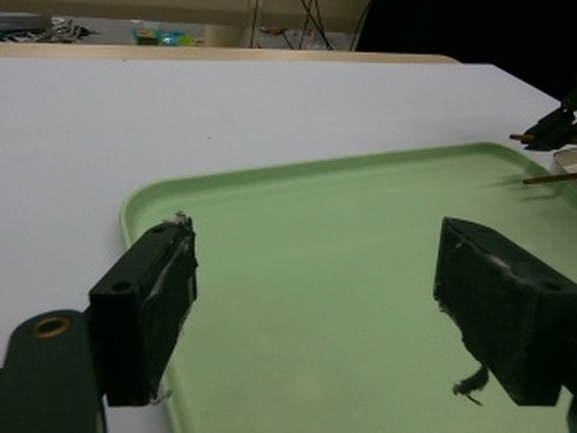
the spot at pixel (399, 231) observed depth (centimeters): 27.8
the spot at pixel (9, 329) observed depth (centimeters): 17.7
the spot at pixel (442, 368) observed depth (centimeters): 20.1
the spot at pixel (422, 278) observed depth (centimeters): 24.7
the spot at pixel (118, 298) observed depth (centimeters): 6.5
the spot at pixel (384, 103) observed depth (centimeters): 45.5
